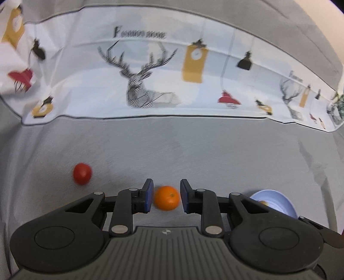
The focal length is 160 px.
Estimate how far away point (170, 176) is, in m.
0.272
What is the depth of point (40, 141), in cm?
23.0
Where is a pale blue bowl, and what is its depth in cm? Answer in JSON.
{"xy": [277, 203], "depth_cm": 27.0}
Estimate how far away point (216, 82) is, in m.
0.442
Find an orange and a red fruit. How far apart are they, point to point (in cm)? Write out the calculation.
Orange: pixel (167, 197), depth ≈ 22.5 cm
Red fruit: pixel (82, 173), depth ≈ 21.1 cm
Offset in the image plane ≈ 13.1 cm
Depth offset = 22.5 − 21.1 = 1.4 cm
Straight-line distance = √(offset in the image plane² + depth offset²) = √(13.1² + 1.4²) = 13.2 cm
